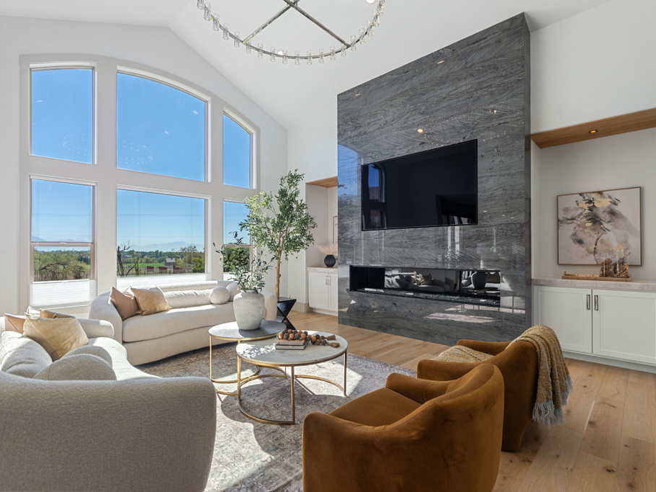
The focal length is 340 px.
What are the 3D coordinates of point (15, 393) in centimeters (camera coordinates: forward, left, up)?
(96, 86, -41)

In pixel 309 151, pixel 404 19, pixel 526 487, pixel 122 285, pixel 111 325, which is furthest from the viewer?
pixel 309 151

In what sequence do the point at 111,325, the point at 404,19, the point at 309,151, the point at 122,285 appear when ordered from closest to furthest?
the point at 111,325, the point at 404,19, the point at 122,285, the point at 309,151

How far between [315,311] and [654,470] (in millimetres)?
5025

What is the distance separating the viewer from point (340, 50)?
3.01m

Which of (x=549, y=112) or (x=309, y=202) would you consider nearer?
(x=549, y=112)

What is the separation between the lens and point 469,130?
13.1ft

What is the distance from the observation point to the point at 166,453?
107cm

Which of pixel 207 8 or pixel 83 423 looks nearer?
pixel 83 423

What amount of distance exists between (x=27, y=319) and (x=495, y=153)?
4.38 m

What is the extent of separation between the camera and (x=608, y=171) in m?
3.74

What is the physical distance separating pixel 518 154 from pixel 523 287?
1.43 metres

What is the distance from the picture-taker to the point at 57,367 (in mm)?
1258

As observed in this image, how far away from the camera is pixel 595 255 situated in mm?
3782

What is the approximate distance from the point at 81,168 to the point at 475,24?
5230mm

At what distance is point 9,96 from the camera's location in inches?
160

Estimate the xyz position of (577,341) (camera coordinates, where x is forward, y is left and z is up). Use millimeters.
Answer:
(3473, -2589, -991)

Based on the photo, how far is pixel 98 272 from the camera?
4.68 meters

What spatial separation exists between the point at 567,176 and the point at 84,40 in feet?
21.0

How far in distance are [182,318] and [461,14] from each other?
4.51 meters

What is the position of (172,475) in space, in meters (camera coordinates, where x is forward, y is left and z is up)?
(1.08, 0.49, -0.72)

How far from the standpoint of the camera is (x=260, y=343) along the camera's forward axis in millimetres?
2746

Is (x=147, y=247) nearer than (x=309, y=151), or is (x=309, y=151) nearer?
(x=147, y=247)
